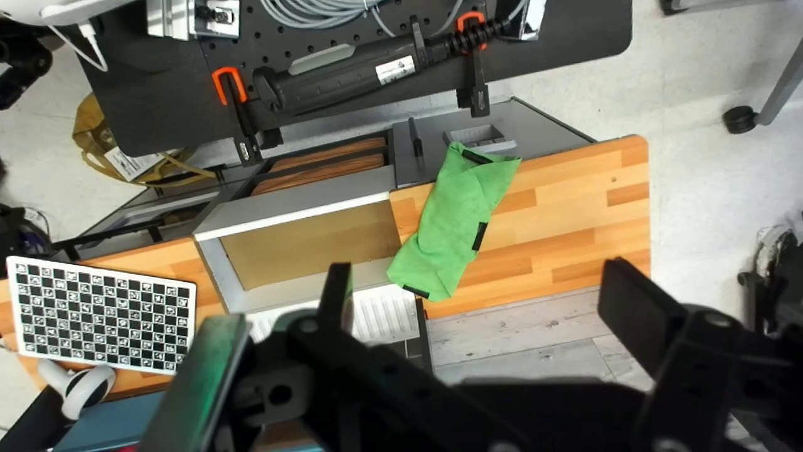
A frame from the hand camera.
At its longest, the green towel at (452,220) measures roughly 258 mm.
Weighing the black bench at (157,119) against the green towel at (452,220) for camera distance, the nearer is the black bench.
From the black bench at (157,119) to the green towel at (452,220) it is 437 mm.
